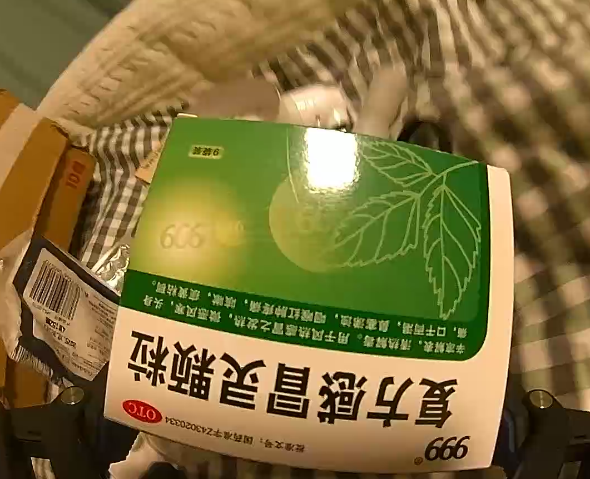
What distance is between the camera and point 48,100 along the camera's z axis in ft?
1.166

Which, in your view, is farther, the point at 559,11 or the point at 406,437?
the point at 559,11

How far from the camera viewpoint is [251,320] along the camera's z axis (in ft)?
0.230

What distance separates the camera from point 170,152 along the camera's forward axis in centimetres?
8.2

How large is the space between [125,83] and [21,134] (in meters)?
0.133

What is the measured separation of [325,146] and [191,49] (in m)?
0.282

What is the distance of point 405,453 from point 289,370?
32mm

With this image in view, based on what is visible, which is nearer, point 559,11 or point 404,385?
point 404,385

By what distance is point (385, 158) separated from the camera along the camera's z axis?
0.081 m

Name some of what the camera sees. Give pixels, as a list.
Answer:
- barcoded packet (58, 307)

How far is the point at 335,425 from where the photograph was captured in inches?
2.50

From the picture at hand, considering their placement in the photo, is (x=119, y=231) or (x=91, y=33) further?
(x=91, y=33)

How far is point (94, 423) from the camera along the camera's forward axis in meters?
0.064

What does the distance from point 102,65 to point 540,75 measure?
409 mm

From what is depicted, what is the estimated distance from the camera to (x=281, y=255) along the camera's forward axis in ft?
0.243

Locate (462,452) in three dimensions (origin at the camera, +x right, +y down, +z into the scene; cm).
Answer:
(3.8, 5.0, 6.1)

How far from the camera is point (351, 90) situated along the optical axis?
0.247 metres

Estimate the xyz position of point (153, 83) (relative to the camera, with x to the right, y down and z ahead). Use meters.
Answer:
(-0.151, -0.162, 0.310)
